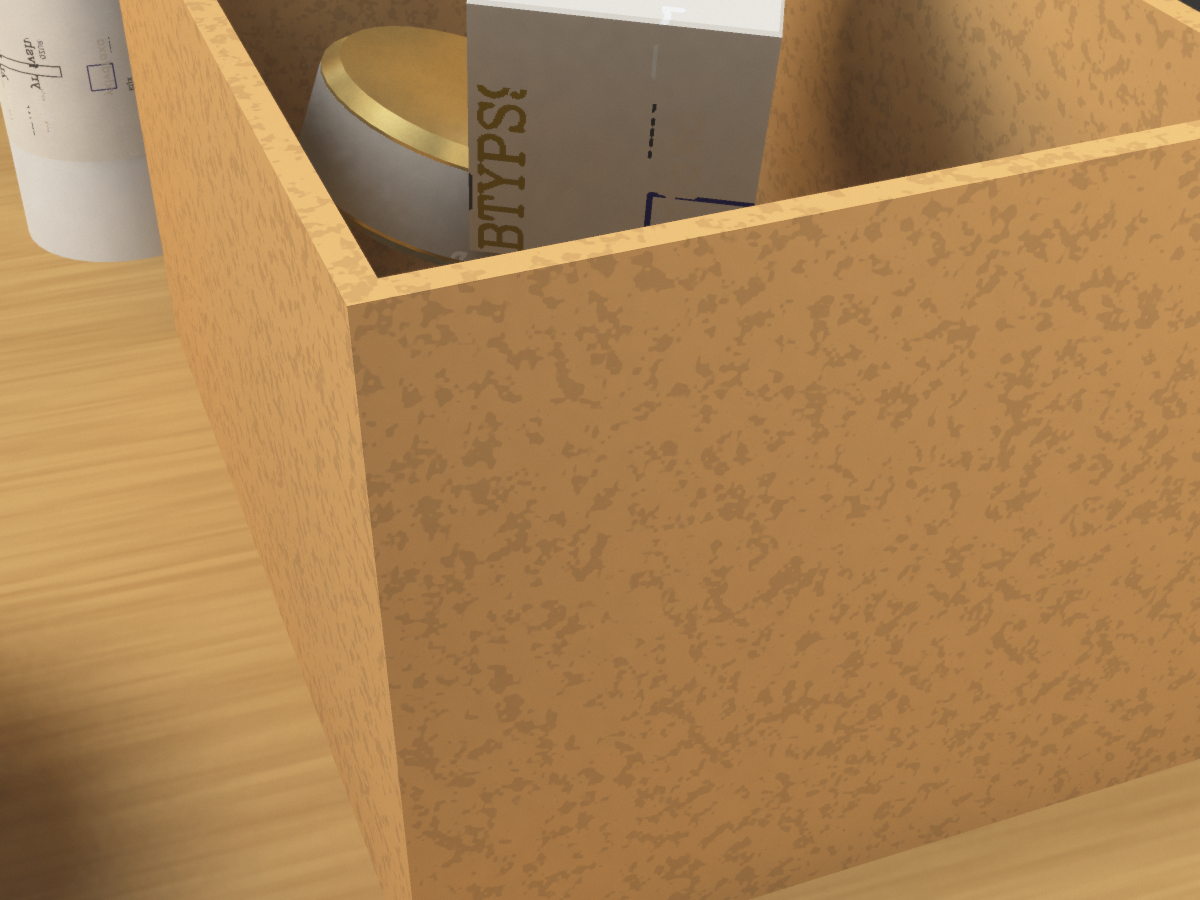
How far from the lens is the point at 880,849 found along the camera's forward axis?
41.3 centimetres

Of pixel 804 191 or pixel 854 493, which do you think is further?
pixel 804 191

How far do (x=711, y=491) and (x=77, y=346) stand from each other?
0.339m

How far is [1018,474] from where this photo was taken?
14.31 inches

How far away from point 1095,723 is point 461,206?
0.203 meters

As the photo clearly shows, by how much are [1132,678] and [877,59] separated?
0.194 m

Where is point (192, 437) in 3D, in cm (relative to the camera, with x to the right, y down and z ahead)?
(-12.7, -0.4, 56.2)

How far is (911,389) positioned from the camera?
1.118ft

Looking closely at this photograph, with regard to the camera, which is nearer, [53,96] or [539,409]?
[539,409]

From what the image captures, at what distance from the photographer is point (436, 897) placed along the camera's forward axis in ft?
1.207

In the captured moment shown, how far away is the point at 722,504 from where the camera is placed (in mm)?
339

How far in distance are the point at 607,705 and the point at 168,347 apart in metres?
0.303

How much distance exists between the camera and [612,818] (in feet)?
1.228

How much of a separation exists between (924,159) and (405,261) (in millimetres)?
203

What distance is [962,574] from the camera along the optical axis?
37.3 centimetres

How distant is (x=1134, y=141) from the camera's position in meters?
0.333

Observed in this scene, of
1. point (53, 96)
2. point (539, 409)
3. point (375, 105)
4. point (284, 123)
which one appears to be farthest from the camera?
point (53, 96)

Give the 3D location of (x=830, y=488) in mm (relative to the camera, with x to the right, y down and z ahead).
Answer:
(44, 7, 347)

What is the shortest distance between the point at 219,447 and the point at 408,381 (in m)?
0.271

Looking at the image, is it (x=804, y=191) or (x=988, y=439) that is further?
(x=804, y=191)

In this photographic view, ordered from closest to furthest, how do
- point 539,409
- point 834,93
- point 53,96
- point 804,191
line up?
point 539,409 < point 834,93 < point 804,191 < point 53,96

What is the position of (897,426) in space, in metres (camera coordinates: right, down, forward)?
(0.057, -0.004, 0.345)

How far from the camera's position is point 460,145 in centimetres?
46.3
